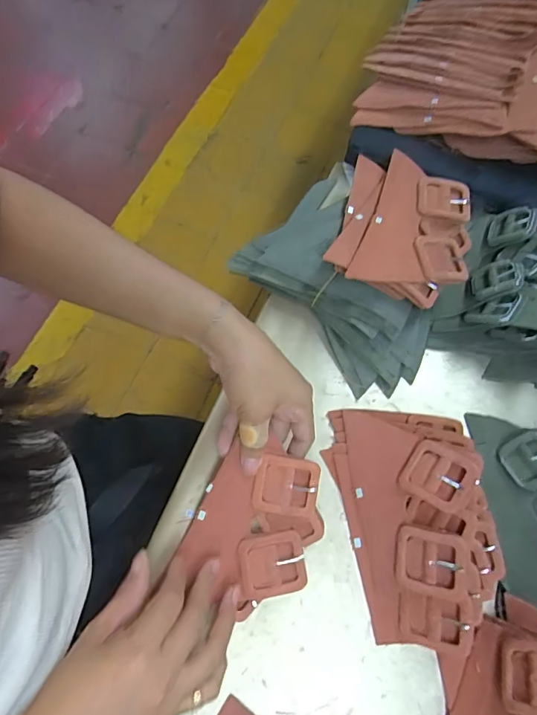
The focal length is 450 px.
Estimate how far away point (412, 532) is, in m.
0.343
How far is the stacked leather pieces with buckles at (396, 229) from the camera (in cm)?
44.3
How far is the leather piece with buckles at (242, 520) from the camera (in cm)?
36.9
